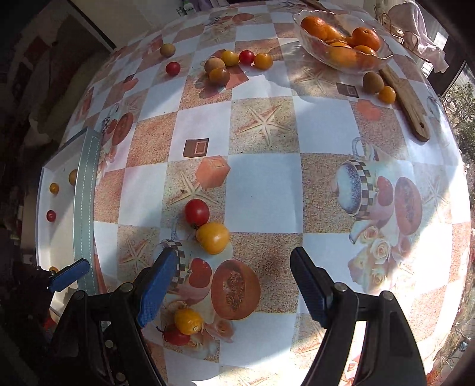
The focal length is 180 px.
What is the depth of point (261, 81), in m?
0.168
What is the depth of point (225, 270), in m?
0.142
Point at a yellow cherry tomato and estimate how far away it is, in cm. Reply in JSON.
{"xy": [188, 322], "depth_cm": 12.3}
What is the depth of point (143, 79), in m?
0.226
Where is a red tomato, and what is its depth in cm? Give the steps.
Pixel: (196, 210)
Endpoints: (185, 219), (207, 206)
Size in pixels = √((207 − 185)² + (219 − 206)²) = 26 px
Real size ≈ 2.0 cm
Depth = focal length × real size ÷ size in pixels = 180 × 2.0 ÷ 26 = 13.8 cm
